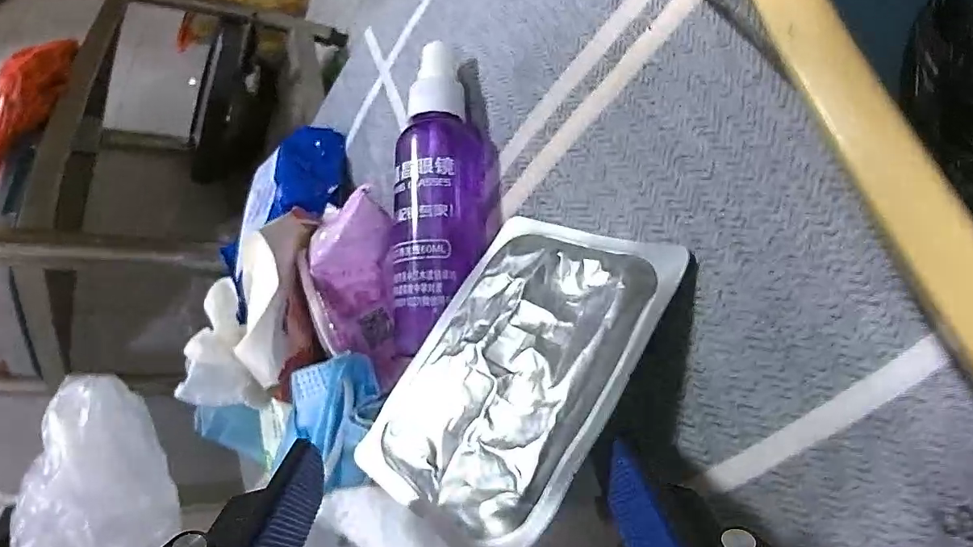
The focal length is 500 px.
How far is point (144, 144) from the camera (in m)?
0.837
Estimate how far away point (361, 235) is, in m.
0.174
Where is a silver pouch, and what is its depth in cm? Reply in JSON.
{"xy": [482, 436], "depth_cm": 12.2}
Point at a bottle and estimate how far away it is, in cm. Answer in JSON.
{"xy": [446, 181], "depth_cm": 16.7}
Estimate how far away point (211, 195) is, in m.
0.906
